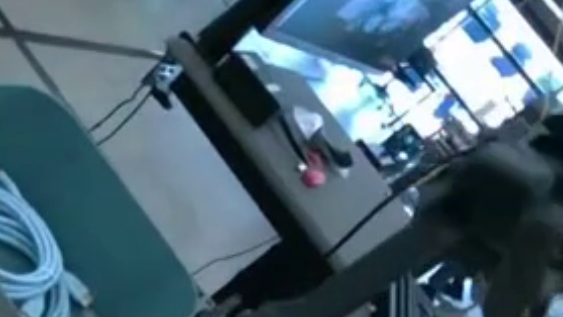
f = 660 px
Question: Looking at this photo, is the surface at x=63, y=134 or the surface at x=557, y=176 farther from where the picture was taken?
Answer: the surface at x=63, y=134

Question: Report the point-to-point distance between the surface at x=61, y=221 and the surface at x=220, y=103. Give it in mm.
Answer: 386 mm

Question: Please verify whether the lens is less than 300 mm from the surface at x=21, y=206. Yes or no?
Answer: no

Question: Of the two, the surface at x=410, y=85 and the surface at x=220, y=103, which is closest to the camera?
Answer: the surface at x=220, y=103

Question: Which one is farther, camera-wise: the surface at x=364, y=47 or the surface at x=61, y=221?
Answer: the surface at x=364, y=47

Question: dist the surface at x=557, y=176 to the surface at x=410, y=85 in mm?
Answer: 4423 mm

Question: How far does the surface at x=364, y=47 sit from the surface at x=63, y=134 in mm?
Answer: 704 mm

